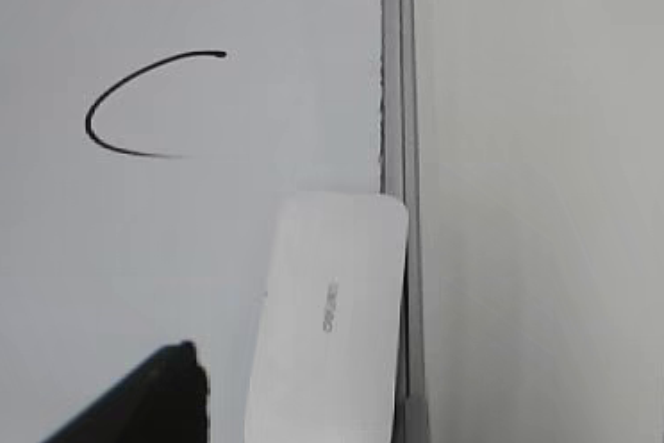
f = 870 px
Q: Relative to the gripper, how far over to the left or right is the eraser at [327, 331]? In mm, please. Tell me briefly.
A: Probably 42 mm to the left.
Q: How far ahead along the tool axis is the eraser at [327, 331] from the TCP? In mm, please. Tell me briefly.
A: 222 mm more.
